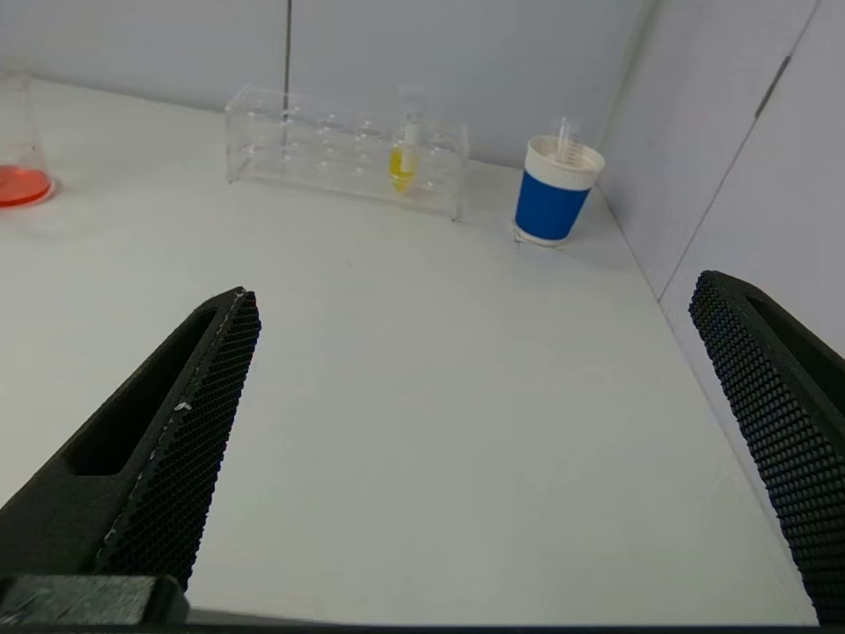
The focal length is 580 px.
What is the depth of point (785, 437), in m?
0.09
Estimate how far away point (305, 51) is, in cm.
67.3
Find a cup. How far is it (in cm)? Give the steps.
Pixel: (556, 183)
Opposite edges: (521, 184), (584, 200)
Apparent size = √((584 − 521)² + (200 − 184)²) = 65 px
Actual size ≈ 6.3 cm
Distance from the camera = focal length × actual size / apparent size = 580 × 6.3 / 65 = 56.2 cm
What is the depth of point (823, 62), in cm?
37.7
